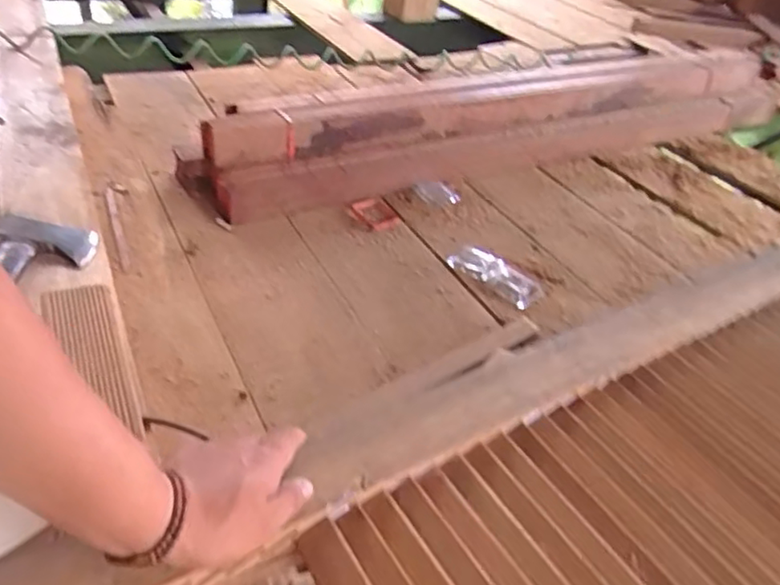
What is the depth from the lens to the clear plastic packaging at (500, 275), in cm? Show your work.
Opposite edges: (454, 253), (535, 301)
Physical size across the line of sight ≈ 15.2 cm
Size in the image = √((535 − 454)² + (301 − 253)²) = 94 px
Focal length ≈ 630 px
Distance from the camera = focal length × physical size / size in the image = 630 × 15.2 / 94 = 101.9 cm
